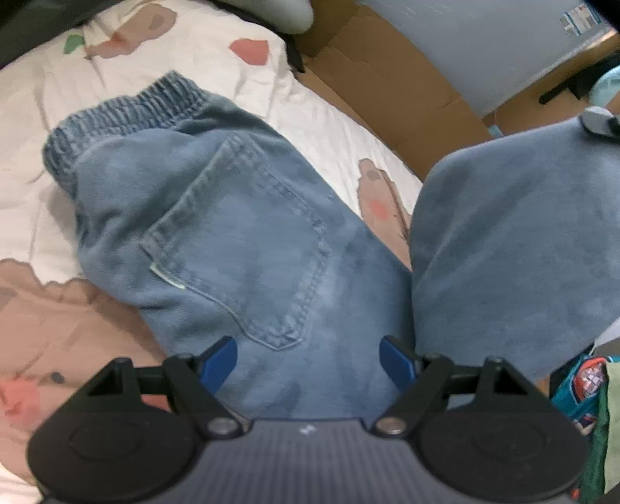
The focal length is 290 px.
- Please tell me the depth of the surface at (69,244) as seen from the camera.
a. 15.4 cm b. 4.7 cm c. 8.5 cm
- a
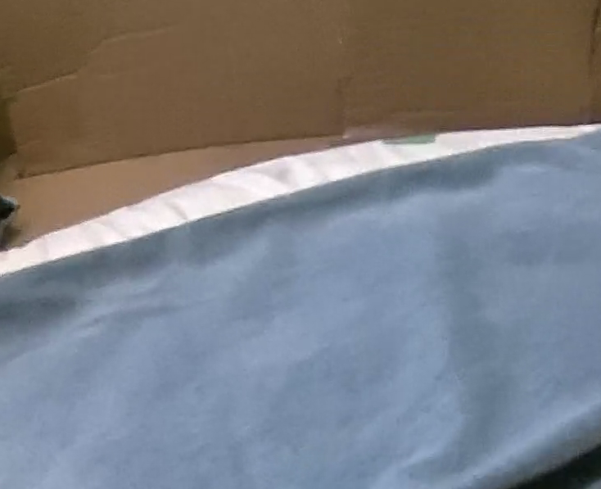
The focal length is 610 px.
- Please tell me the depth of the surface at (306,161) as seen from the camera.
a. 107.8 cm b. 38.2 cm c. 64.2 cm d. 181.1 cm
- b
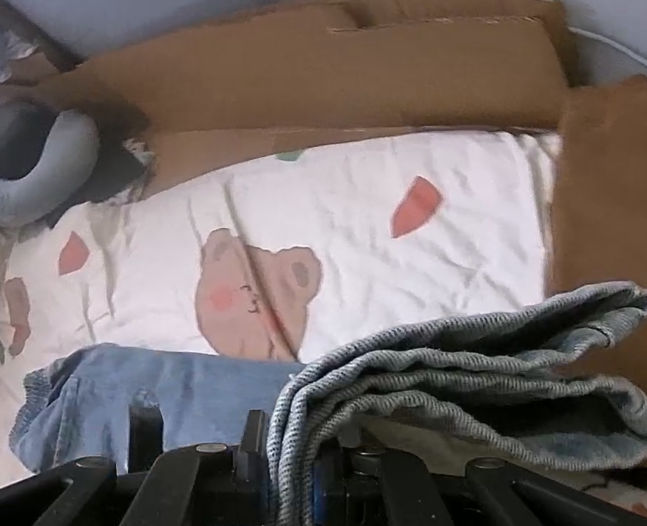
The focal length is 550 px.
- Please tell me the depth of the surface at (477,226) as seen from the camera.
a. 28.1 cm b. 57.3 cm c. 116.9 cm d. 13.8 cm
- b
